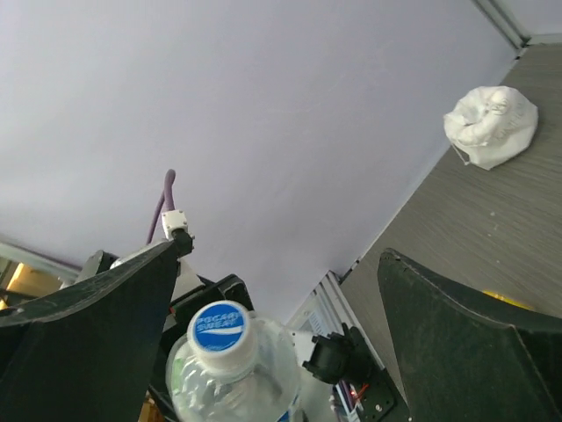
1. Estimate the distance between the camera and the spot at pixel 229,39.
The spot at pixel 229,39 sits about 69.0 centimeters away.
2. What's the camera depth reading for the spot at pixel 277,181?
I'd say 83.7 centimeters.
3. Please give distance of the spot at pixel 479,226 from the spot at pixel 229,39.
approx 60.7 centimeters
